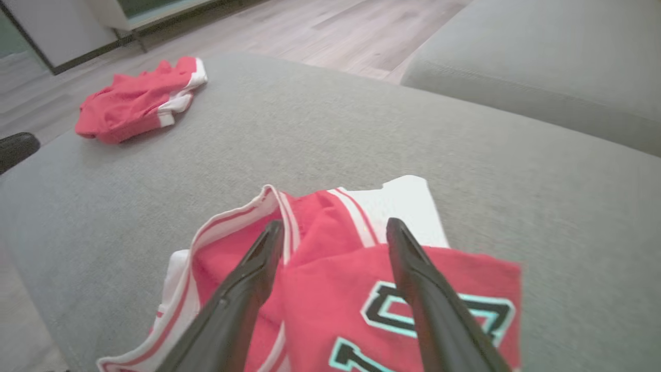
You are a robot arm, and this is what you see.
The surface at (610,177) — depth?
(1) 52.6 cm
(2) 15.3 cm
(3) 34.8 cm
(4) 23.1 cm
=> (4) 23.1 cm
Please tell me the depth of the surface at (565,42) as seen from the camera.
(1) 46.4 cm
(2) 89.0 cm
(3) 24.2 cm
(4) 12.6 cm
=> (1) 46.4 cm
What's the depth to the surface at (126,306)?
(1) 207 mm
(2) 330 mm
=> (1) 207 mm
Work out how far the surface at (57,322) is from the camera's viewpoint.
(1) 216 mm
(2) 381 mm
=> (1) 216 mm
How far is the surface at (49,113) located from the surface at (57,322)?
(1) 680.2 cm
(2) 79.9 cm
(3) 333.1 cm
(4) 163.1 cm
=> (4) 163.1 cm
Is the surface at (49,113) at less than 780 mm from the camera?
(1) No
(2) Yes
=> (1) No
